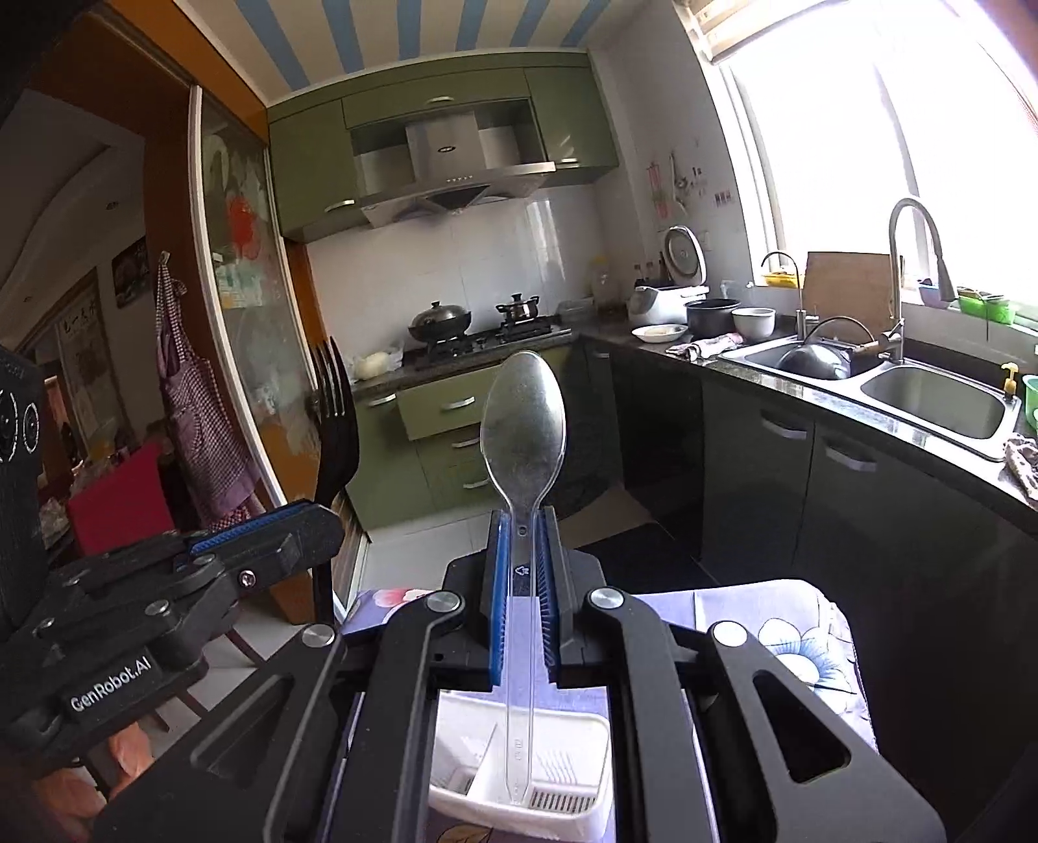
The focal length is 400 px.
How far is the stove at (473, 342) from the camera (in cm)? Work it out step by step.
Physical size: about 72.9 cm
Opposite edges: (416, 356), (556, 324)
Apparent size = sqrt((556 - 416)^2 + (356 - 324)^2) = 144 px
Distance = focal length * physical size / apparent size = 400 * 72.9 / 144 = 202.5 cm
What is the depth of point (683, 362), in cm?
102.3
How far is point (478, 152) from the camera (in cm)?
164.4
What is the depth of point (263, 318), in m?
1.32
